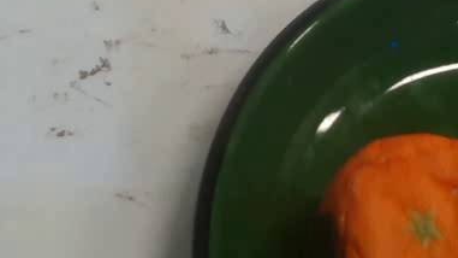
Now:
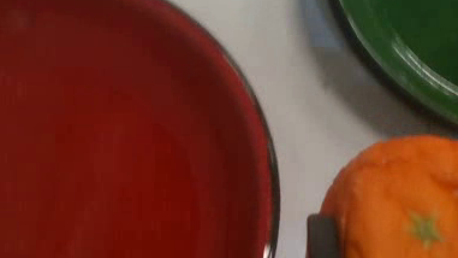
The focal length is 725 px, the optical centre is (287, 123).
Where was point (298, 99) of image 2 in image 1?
out of view
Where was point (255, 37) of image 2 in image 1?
out of view
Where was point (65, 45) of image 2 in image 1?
out of view
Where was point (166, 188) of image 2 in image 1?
out of view
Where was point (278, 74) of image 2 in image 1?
out of view
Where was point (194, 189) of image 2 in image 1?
out of view
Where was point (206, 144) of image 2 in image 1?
out of view
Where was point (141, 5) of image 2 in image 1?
out of view
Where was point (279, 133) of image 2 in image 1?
out of view
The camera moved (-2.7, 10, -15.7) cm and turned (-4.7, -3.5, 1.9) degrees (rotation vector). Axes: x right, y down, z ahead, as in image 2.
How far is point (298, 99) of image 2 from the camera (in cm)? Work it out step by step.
Match in image 1: out of view, so can't triangulate
Estimated depth ≈ 36.7 cm
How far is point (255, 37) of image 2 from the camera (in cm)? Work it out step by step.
Match in image 1: out of view, so can't triangulate
Estimated depth ≈ 37.9 cm
